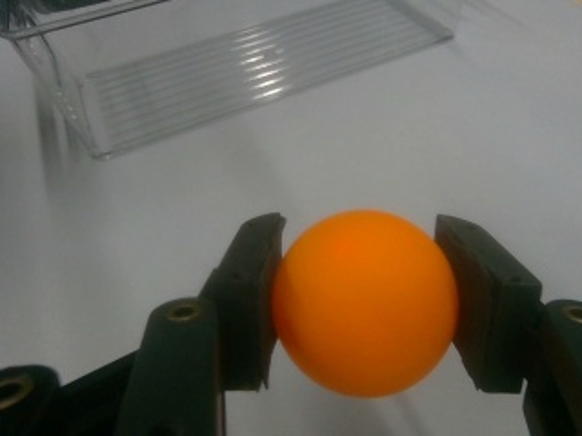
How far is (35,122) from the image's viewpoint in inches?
10.09

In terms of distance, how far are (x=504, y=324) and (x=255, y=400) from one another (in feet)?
0.341

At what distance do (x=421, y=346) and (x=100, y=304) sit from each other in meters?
0.152

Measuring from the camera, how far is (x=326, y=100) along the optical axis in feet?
0.792

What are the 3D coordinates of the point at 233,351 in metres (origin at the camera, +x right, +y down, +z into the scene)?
(-0.010, 0.023, 0.070)

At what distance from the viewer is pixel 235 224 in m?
0.192

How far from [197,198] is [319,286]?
0.151 m

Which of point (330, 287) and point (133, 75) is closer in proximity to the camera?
point (330, 287)

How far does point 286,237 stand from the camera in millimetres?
184

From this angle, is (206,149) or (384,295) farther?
(206,149)

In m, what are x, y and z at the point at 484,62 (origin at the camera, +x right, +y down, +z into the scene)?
(0.128, -0.103, 0.250)

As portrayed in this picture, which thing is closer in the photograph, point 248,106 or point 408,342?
point 408,342

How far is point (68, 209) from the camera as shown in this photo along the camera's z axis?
209mm

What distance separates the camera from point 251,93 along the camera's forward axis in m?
0.251

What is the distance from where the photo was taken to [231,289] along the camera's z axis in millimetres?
69

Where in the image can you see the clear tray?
(217, 73)

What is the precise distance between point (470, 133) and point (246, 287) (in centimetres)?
18.9

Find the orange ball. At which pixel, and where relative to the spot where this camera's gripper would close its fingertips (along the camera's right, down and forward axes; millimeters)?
[364,302], offset (-6, 7, -50)

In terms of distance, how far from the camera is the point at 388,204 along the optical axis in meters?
0.190
